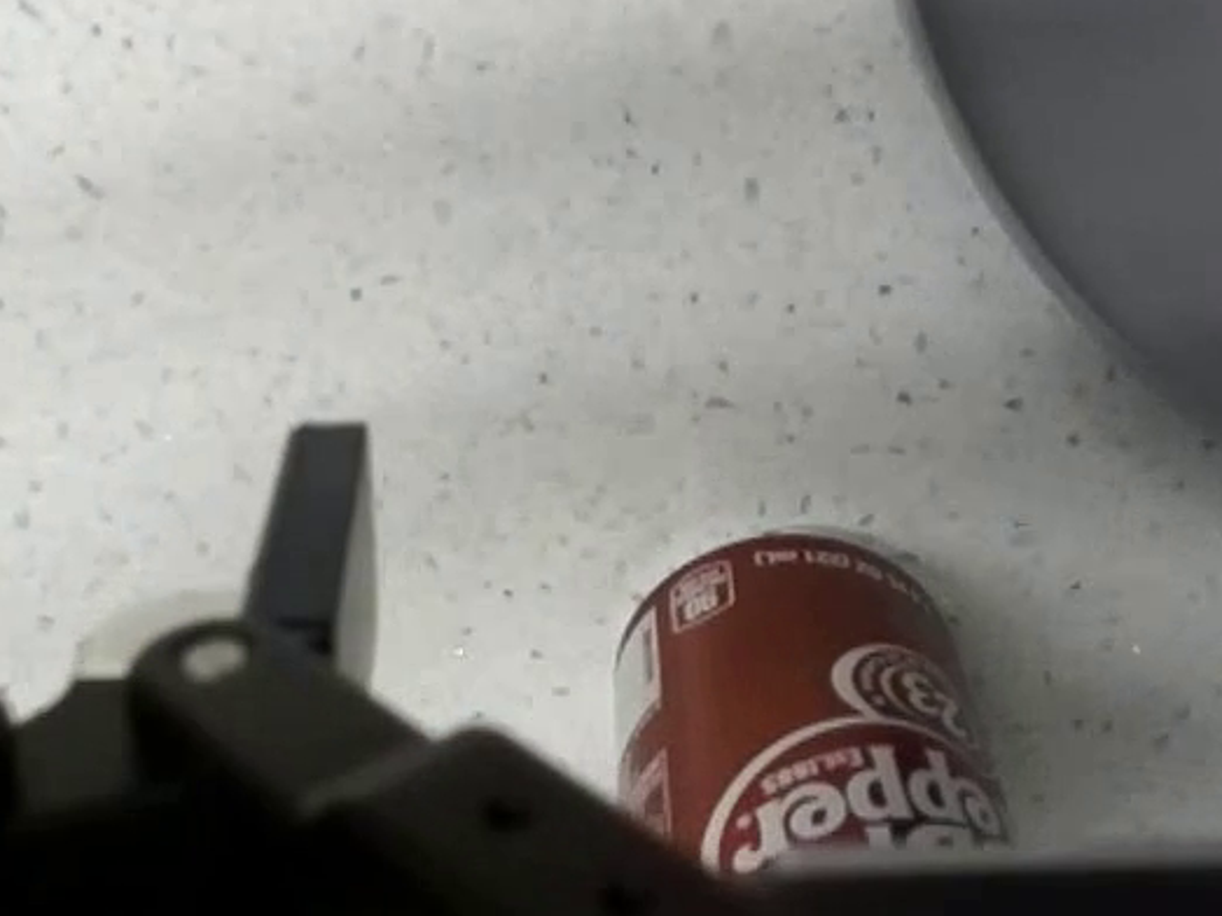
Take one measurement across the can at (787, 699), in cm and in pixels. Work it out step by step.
Physical span ≈ 5.1 cm
Edges: (617, 717), (961, 681)
Apparent span = √((961 − 617)² + (717 − 681)²) = 346 px
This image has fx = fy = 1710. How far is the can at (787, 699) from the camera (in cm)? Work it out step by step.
Depth = focal length × physical span ÷ apparent span = 1710 × 5.1 ÷ 346 = 25.2 cm
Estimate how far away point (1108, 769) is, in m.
0.30
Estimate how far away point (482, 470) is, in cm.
27.9
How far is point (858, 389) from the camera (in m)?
0.27
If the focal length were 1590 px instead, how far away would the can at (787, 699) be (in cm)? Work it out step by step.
Depth = focal length × physical span ÷ apparent span = 1590 × 5.1 ÷ 346 = 23.4 cm
